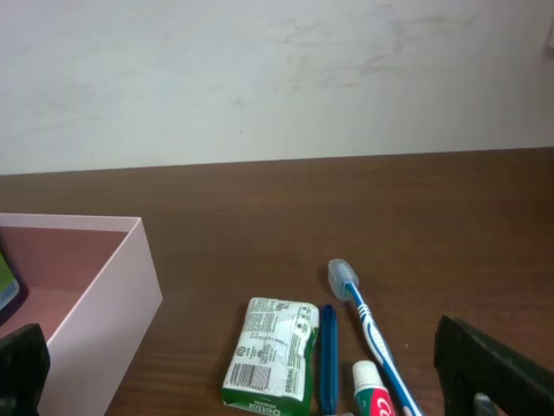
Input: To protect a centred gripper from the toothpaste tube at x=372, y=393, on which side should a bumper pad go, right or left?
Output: Right
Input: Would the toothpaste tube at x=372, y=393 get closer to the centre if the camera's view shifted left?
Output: No
